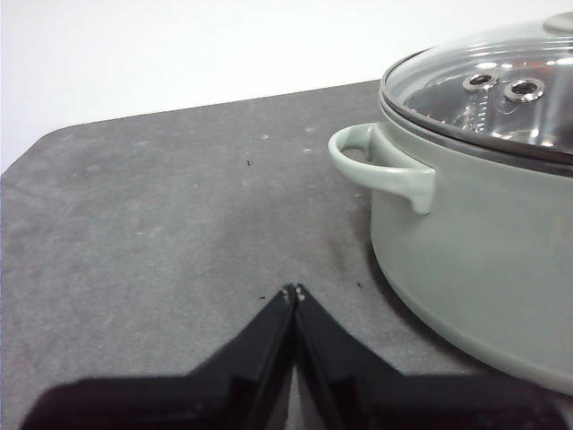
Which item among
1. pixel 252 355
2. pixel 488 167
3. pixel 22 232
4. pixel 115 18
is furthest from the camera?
pixel 115 18

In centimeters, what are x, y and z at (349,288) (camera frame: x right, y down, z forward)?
(4.2, 5.5, 30.3)

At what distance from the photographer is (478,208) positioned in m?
0.181

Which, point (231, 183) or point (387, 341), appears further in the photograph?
point (231, 183)

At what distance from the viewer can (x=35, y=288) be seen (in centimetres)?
34.5

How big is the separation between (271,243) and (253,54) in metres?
0.463

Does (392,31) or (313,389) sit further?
(392,31)

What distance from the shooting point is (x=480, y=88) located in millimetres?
295

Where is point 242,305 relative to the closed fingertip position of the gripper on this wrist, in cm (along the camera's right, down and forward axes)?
(-3.8, 4.0, 17.0)

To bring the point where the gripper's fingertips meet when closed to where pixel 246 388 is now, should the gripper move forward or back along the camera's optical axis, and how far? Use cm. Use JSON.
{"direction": "back", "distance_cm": 6.8}

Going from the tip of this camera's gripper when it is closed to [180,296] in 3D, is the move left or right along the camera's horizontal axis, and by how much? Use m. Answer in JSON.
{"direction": "left", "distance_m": 0.088}

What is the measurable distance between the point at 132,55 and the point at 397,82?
56.3cm

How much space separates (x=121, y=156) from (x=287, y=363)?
0.539 meters

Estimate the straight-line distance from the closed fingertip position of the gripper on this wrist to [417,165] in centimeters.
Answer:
10.4

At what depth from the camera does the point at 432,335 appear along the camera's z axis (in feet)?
0.852

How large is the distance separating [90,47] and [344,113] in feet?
1.414

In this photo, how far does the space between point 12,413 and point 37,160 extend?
0.461m

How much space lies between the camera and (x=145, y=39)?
2.217ft

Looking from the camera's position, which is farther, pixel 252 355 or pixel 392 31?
pixel 392 31

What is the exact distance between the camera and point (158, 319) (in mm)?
300

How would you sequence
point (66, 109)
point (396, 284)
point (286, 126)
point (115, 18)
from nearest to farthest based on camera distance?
point (396, 284), point (286, 126), point (115, 18), point (66, 109)

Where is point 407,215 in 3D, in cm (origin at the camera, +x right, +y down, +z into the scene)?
(6.2, 0.0, 22.1)

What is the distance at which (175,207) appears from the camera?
0.435 meters

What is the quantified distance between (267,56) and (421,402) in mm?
729

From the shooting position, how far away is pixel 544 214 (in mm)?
161

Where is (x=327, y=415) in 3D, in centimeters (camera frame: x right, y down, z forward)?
(0.6, 3.8, 7.7)

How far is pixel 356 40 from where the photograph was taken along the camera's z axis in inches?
28.24
